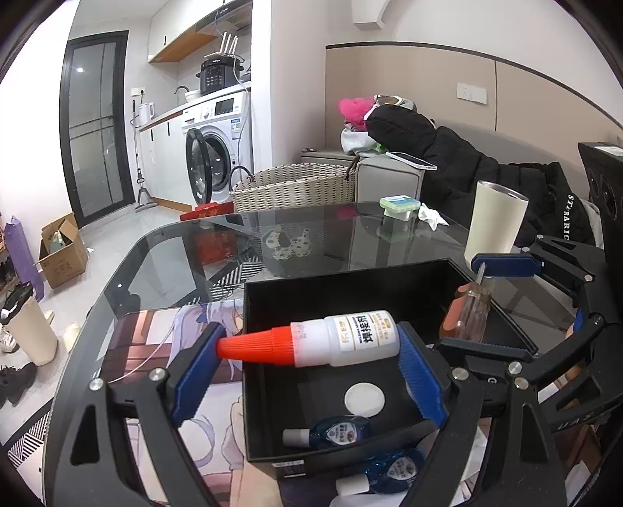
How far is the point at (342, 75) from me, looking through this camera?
114.1 centimeters
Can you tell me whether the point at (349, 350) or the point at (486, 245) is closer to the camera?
the point at (349, 350)
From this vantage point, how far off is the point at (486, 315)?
11.1 centimeters
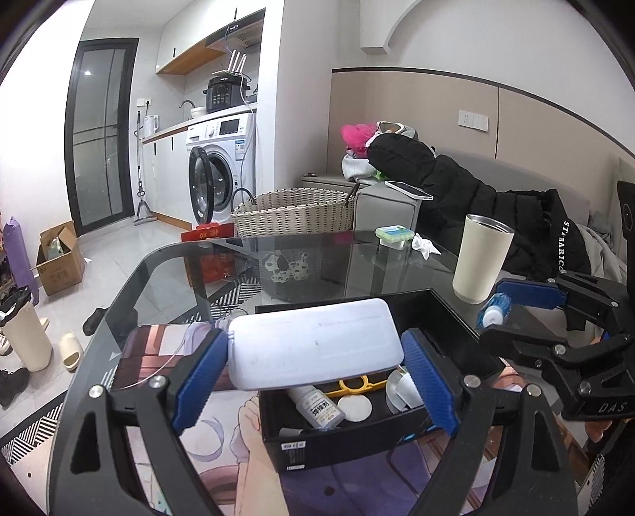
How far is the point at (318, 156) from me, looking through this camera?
140.7 centimeters
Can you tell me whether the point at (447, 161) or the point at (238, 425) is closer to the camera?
the point at (238, 425)
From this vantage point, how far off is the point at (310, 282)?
38.8 centimeters
